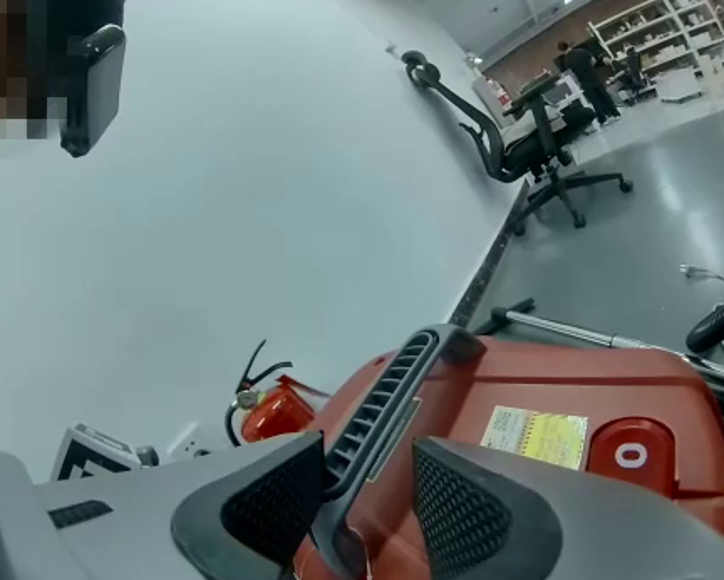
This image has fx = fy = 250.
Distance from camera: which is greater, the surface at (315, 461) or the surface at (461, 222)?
the surface at (461, 222)
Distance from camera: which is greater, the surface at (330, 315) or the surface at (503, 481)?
the surface at (330, 315)
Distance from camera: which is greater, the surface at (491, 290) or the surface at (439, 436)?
the surface at (491, 290)
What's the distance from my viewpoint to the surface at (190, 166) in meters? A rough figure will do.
roughly 0.51 m
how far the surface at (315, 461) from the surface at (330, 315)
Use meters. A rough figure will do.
roughly 0.54 m
